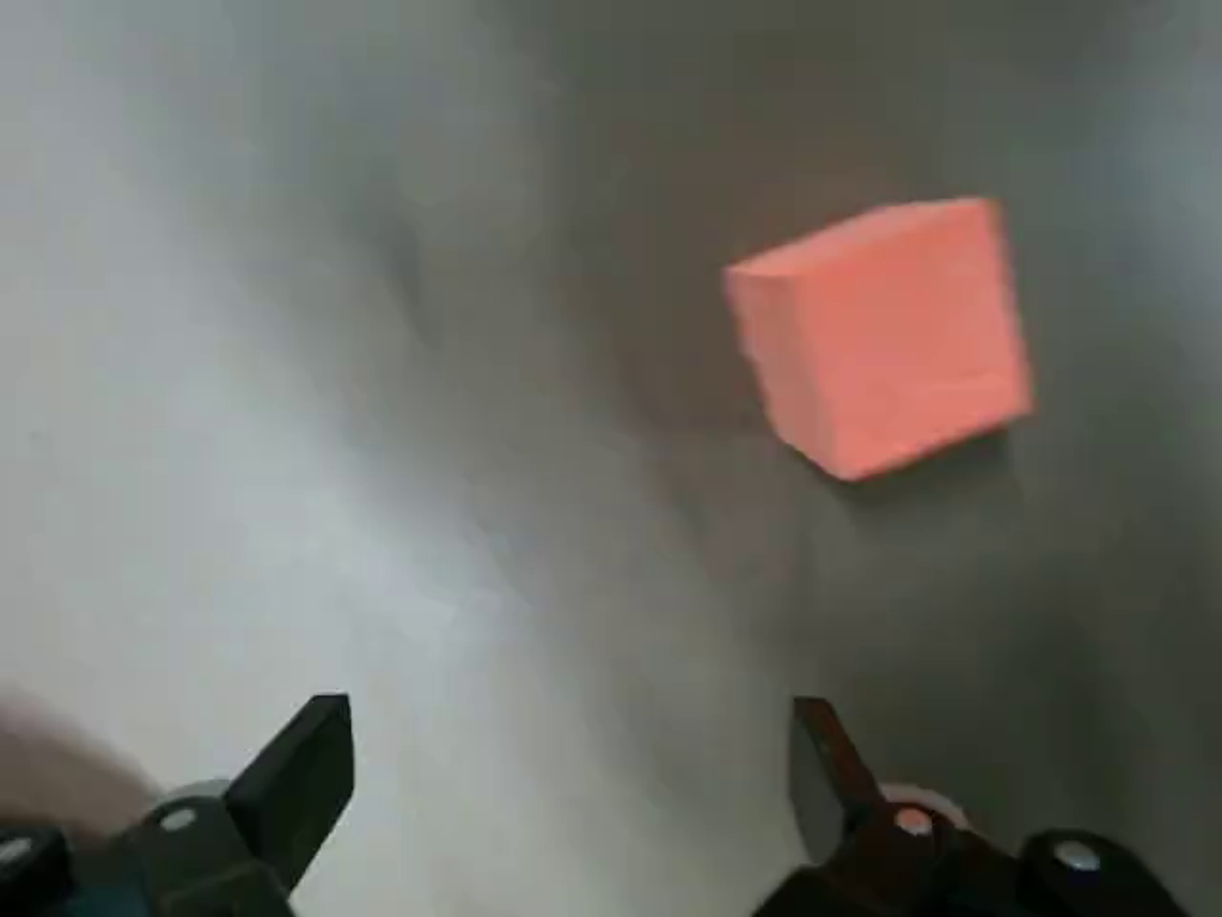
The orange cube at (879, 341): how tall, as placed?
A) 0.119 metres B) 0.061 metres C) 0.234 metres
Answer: B
